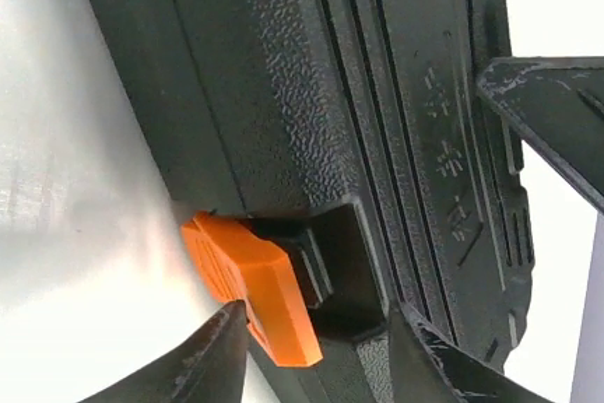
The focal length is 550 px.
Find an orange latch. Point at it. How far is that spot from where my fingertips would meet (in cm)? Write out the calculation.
Where the fingertips would meet: pixel (316, 316), depth ≈ 14.9 cm
Orange latch: pixel (252, 272), depth ≈ 15.9 cm
Forward = object depth - fingertip depth = 15.9 - 14.9 = 1.0 cm
Right of the fingertips ≈ -1.9 cm
Down from the fingertips ≈ -1.1 cm
Straight-line distance = sqrt(forward^2 + right^2 + down^2) = sqrt(1.0^2 + (-1.9)^2 + (-1.1)^2) = 2.4 cm
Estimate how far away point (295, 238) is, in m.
0.18
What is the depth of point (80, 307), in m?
0.17
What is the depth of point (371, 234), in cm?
18.4
